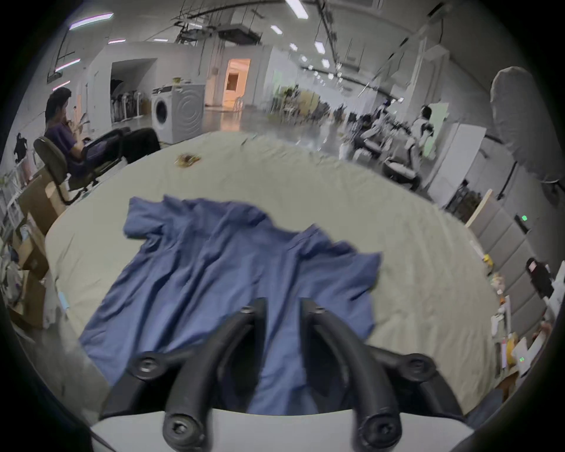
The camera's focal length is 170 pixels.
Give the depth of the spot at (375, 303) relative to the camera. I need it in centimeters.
25.9 centimeters.
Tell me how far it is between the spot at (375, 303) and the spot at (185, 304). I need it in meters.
0.317 meters.
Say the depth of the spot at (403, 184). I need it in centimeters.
223.9 centimeters.
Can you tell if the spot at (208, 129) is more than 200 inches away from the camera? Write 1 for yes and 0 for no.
0
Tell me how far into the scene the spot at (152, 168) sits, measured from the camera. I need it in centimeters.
44.7 centimeters.
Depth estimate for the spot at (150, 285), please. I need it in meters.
0.191 meters.
